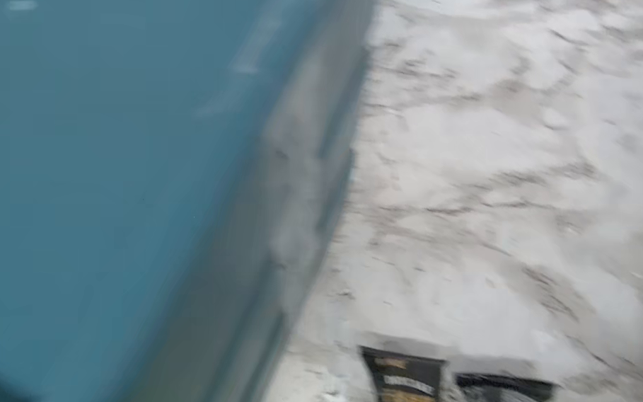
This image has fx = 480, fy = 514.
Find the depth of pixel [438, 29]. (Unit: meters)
Roughly 0.462 m.
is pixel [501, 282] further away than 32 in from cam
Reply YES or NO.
NO
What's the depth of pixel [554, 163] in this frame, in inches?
Roughly 15.6 in from the viewpoint.
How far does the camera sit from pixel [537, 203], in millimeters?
About 379 mm from the camera.
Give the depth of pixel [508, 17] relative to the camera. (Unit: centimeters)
Pixel [508, 17] sits about 47.0 cm away.
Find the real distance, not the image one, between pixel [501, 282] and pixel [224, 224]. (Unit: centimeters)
Straight line: 27.2 cm.
